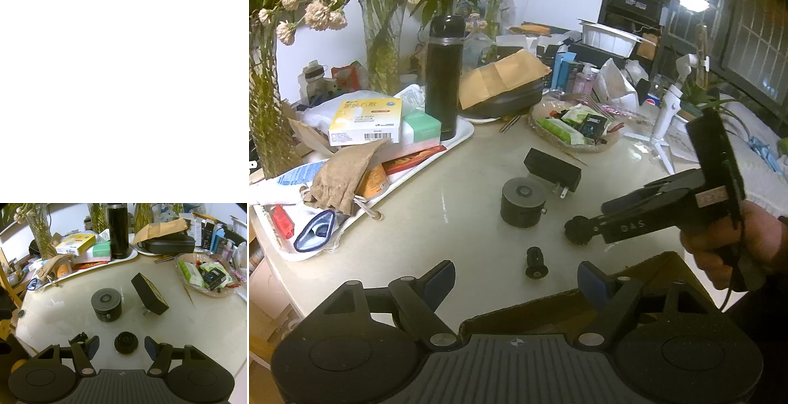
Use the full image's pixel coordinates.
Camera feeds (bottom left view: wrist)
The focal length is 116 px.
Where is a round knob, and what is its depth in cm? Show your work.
Location: (126, 344)
Opposite edges: (117, 351), (134, 334)
Size in pixels = √((134 - 117)² + (351 - 334)²) = 24 px
Actual size ≈ 4.0 cm
Distance = focal length × actual size / size in pixels = 116 × 4.0 / 24 = 19.3 cm
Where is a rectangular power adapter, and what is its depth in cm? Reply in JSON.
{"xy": [149, 296], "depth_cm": 20.2}
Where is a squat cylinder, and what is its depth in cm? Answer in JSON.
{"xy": [106, 305], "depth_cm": 21.1}
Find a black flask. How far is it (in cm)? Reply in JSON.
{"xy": [118, 229], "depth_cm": 30.4}
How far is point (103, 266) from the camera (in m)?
0.372
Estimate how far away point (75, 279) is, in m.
0.340
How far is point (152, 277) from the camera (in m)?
0.317
